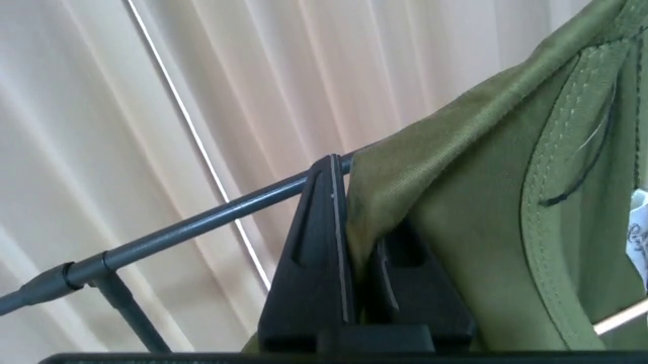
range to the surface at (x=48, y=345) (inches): 26
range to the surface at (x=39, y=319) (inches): 25
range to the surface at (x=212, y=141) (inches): 23
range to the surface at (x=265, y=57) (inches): 21
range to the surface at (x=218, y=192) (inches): 24
